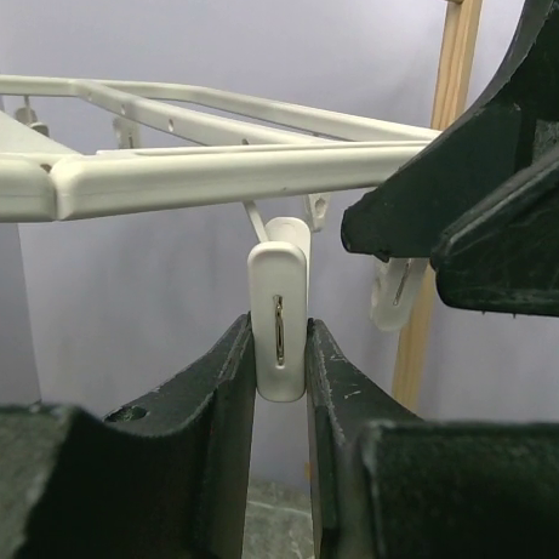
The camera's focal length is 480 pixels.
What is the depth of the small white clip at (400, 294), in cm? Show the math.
True span ~ 1.7 cm
Edge pixels: (373, 291), (416, 296)
Span in pixels = sqrt((416 - 373)**2 + (296 - 291)**2) = 43 px
Depth = focal length * true span / span in pixels = 480 * 1.7 / 43 = 19.0 cm
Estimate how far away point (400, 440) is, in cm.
3.2
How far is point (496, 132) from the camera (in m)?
0.157
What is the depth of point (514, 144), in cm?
15.9
